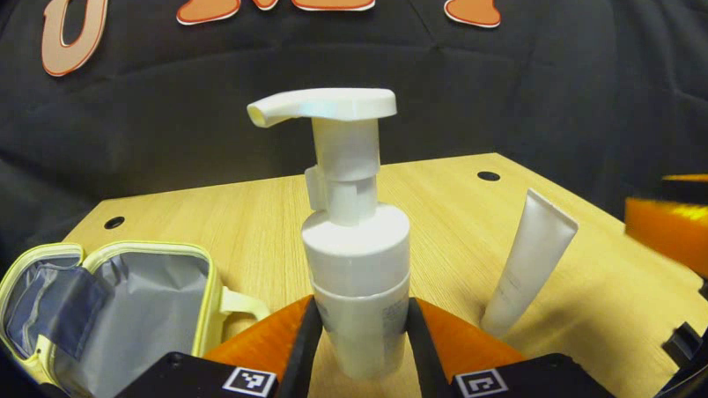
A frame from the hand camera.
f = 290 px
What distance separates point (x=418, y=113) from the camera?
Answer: 24.3in.
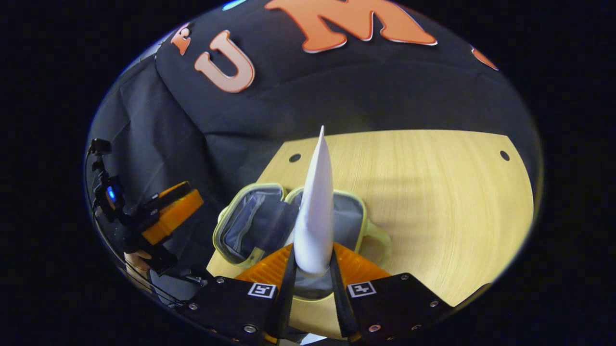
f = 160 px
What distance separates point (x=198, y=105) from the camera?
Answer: 18.3in.
